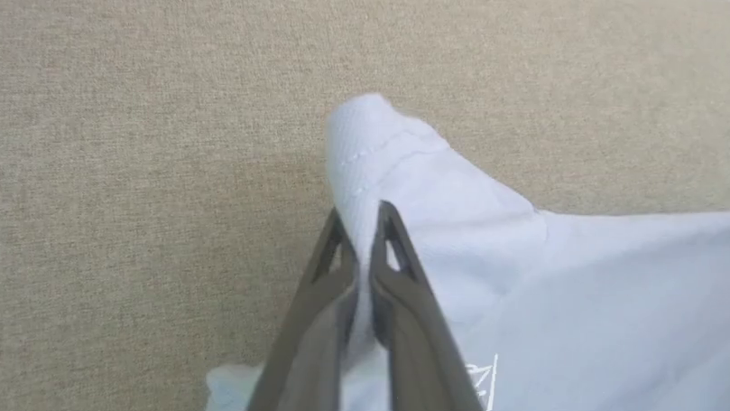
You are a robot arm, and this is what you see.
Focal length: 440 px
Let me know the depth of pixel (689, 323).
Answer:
It's about 28.6 cm away.
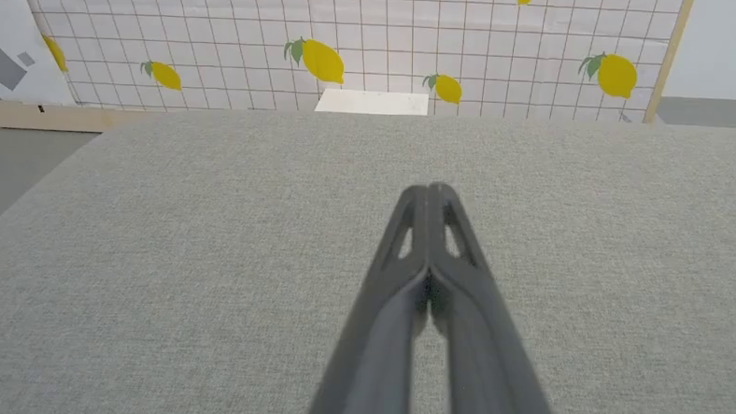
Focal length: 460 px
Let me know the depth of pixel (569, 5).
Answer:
It's about 77.8 cm away.
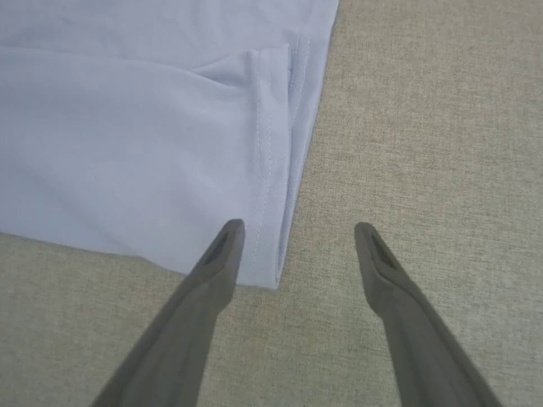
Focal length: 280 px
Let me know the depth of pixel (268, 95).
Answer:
It's about 15.4 cm away.
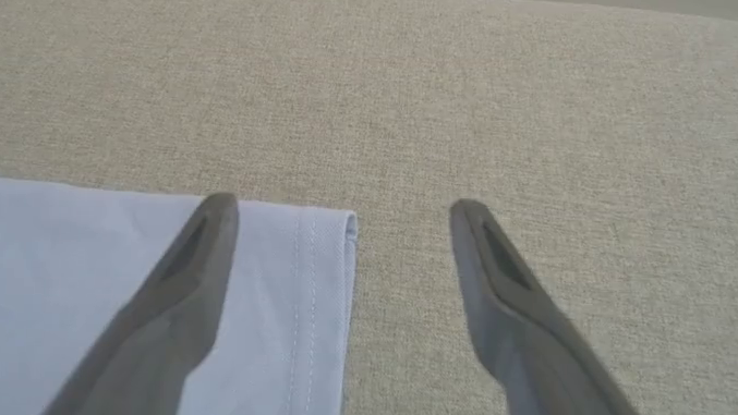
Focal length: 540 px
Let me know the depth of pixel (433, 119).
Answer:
It's about 26.2 cm away.
